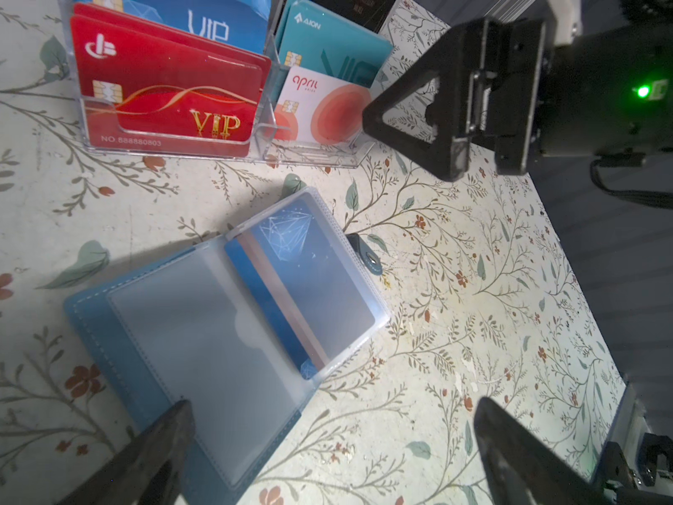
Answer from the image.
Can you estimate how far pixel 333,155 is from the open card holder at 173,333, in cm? ~18.6 centimetres
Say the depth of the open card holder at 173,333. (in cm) ~12.8 centimetres
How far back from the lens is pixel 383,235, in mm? ~262 millimetres
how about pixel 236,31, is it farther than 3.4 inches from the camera yep
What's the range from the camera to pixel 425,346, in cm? ~24.8 centimetres
